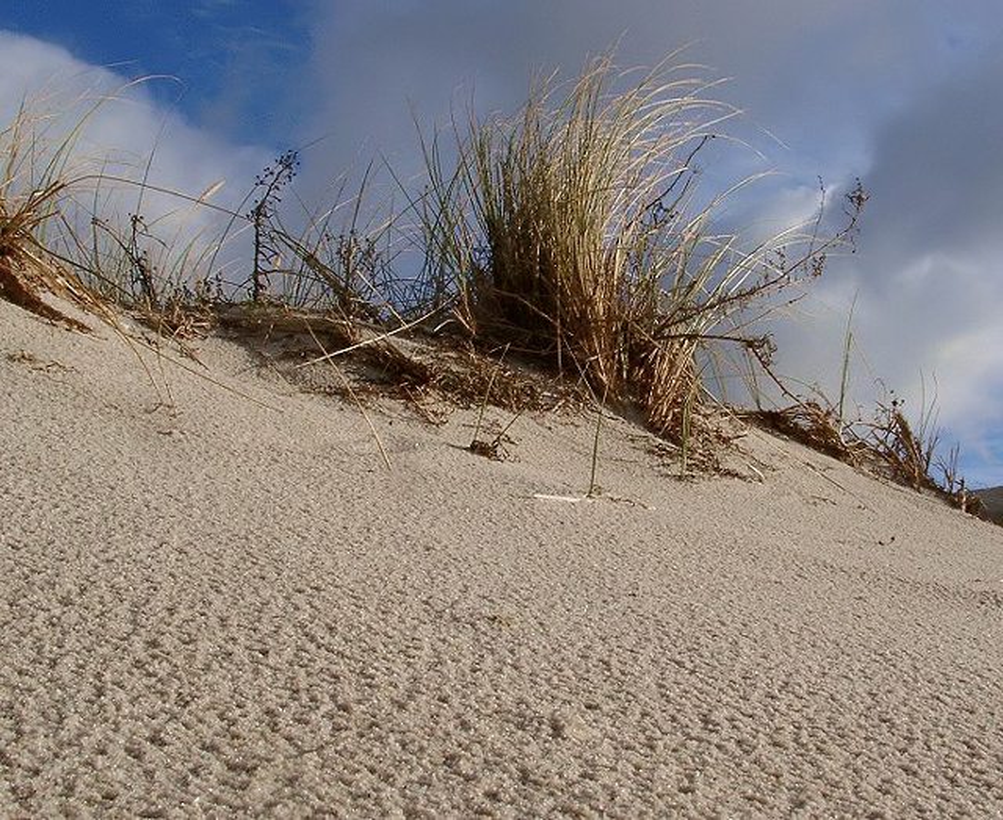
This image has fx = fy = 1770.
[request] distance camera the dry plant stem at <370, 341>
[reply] 121.0 in
